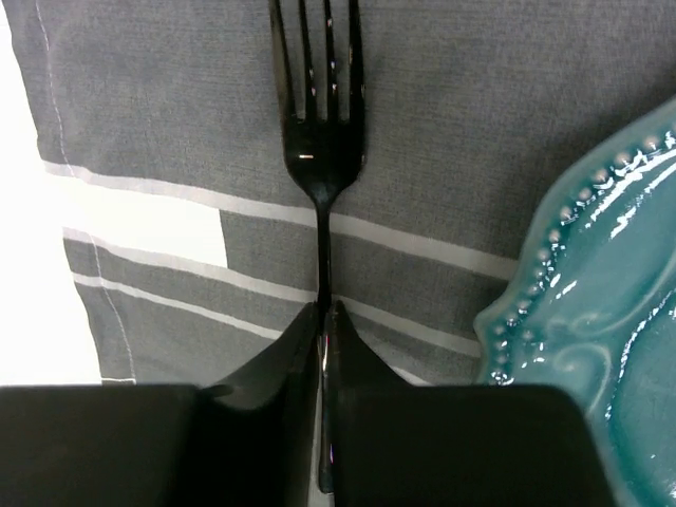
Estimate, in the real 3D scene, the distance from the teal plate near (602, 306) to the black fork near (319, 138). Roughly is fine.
3 inches.
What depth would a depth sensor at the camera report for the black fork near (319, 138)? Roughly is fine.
4 inches.
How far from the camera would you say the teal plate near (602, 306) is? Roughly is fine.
4 inches.
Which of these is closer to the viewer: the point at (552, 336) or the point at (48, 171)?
The point at (552, 336).
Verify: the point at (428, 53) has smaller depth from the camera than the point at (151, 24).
Yes.
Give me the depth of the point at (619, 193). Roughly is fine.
3 inches.
